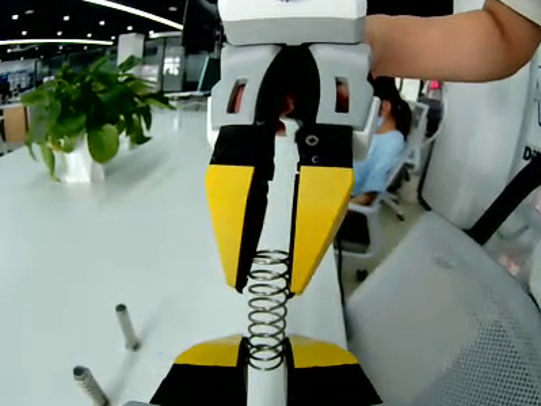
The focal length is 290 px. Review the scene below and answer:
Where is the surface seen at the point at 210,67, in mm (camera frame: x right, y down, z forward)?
(-396, -927, 1775)

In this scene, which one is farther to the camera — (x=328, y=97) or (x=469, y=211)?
(x=469, y=211)

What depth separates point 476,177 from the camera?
2.013 metres

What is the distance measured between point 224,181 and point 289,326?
9.61 inches

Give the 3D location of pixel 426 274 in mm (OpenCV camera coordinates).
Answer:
(156, 70, 251)

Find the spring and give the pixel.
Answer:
(267, 310)

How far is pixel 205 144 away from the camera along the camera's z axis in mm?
984

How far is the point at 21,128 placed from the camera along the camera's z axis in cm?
313.2

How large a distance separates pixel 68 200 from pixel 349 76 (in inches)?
23.67

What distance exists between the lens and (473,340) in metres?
0.177

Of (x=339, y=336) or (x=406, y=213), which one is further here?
(x=406, y=213)

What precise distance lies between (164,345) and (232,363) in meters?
0.218

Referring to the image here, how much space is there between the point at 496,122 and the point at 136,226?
2.483 metres

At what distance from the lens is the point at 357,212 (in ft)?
3.632

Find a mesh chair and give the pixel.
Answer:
[477,359]

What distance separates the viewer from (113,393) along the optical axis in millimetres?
190

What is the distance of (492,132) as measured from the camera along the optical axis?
5.773 ft

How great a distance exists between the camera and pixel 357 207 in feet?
3.474
